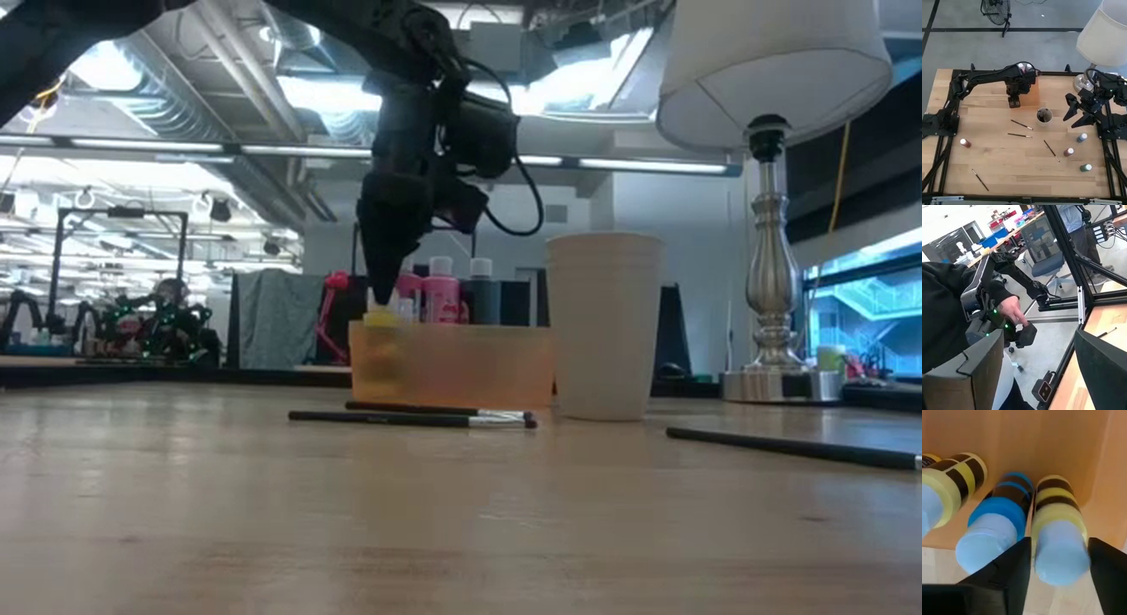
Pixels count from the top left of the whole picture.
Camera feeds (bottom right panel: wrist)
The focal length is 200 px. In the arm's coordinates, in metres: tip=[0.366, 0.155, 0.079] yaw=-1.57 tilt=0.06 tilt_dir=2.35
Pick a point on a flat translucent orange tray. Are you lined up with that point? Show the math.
Flat translucent orange tray: pixel (1027, 435)
Spot straight below the gripper: (1059, 545)
Offset right in the image ≈ -0.025 m
Offset up in the image ≈ 0.055 m
Image right, in the arm's axes = (cos(yaw), sin(yaw)) = (cos(-1.57), sin(-1.57)) = (0.001, -1.000)
Image up, in the arm's axes = (-sin(yaw), cos(yaw)) = (1.000, 0.001)
Move = offset right × image right + offset up × image up = -0.025 × (0.001, -1.000) + 0.055 × (1.000, 0.001) = (0.055, 0.025) m
Target = tip + move = (0.366, 0.155) + (0.055, 0.025) = (0.421, 0.180) m
Length of the move = √(0.055² + 0.025²) = 0.060 m
Lined up (within 0.02 m)? 0.060 ≥ 0.02, so no
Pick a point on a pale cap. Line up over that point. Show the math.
Pale cap: pixel (1057, 540)
Spot straight below the gripper: (1059, 545)
Offset right in the image ≈ -0.002 m
Offset up in the image ≈ 0.012 m
Image right, in the arm's axes = (cos(yaw), sin(yaw)) = (cos(-1.57), sin(-1.57)) = (0.001, -1.000)
Image up, in the arm's axes = (-sin(yaw), cos(yaw)) = (1.000, 0.001)
Move = offset right × image right + offset up × image up = -0.002 × (0.001, -1.000) + 0.012 × (1.000, 0.001) = (0.012, 0.002) m
Target = tip + move = (0.366, 0.155) + (0.012, 0.002) = (0.378, 0.157) m
Length of the move = √(0.012² + 0.002²) = 0.012 m
Lined up to begin with (within 0.02 m)? 0.012 < 0.02, so yes
